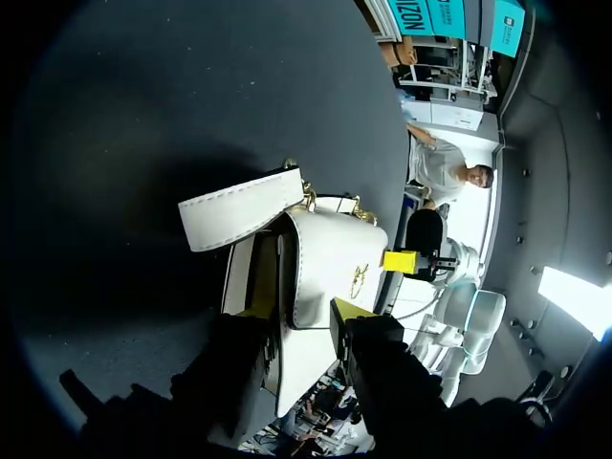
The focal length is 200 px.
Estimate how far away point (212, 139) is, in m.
0.086
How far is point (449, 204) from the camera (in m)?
3.946
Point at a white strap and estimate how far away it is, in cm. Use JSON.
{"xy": [217, 219], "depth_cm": 6.0}
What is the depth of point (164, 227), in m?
0.076
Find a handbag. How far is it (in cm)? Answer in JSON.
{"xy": [307, 249], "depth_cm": 10.1}
